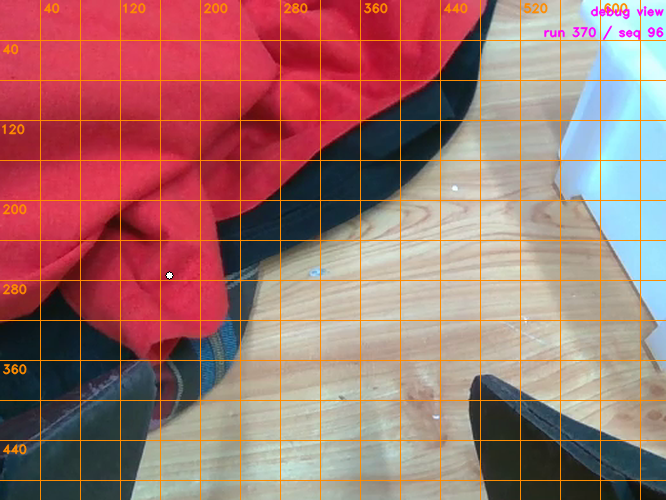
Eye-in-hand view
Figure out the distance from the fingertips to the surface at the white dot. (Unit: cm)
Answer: around 7.6 centimetres
